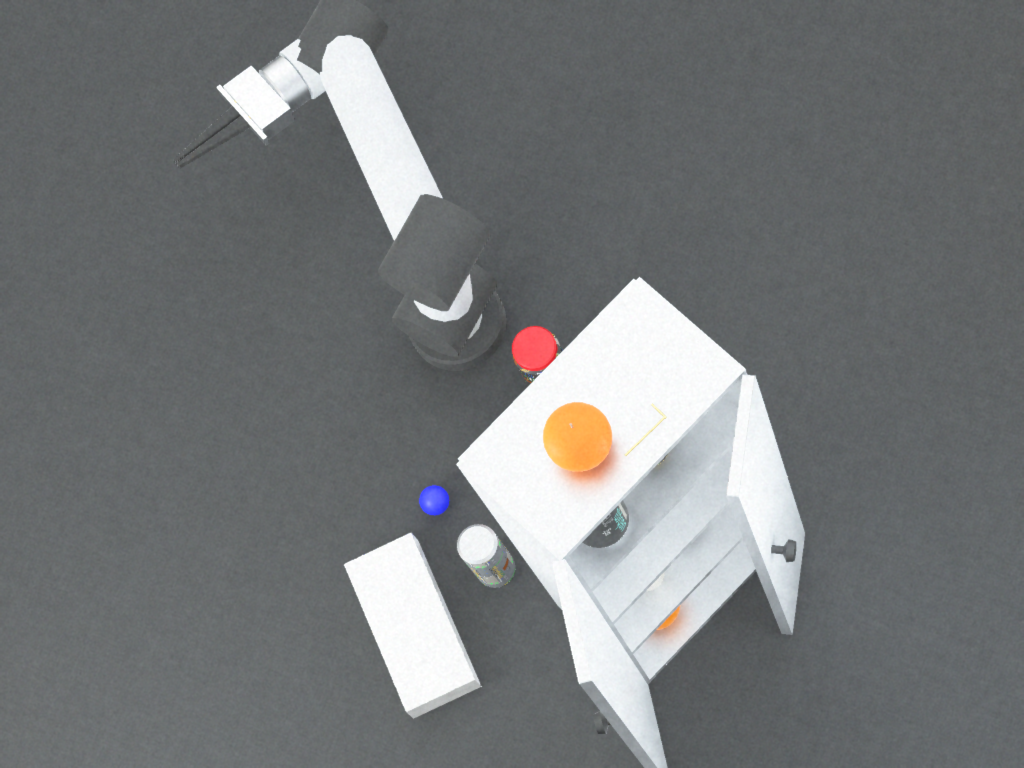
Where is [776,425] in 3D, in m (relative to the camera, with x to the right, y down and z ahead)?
(0.350, 0.055, 3.562)

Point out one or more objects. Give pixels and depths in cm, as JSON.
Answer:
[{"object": "ball", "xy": [434, 500], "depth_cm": 357.6}]

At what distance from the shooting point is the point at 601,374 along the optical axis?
2927 mm

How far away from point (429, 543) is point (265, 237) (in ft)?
1.695

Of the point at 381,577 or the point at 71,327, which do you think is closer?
the point at 381,577

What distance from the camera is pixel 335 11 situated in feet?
12.022

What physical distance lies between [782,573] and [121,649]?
93.0cm

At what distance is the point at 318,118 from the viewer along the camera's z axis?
150.77 inches

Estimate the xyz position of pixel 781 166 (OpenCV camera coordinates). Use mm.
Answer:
(368, -297, 3676)

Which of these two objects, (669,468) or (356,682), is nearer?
(669,468)

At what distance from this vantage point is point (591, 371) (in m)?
2.930

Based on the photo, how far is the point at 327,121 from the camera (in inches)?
150.60

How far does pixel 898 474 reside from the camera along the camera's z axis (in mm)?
3511

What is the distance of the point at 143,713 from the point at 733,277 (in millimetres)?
986

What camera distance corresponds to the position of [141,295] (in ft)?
12.447

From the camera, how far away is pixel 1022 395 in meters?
3.513

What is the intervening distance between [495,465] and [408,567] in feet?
2.163

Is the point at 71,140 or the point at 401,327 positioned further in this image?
the point at 71,140
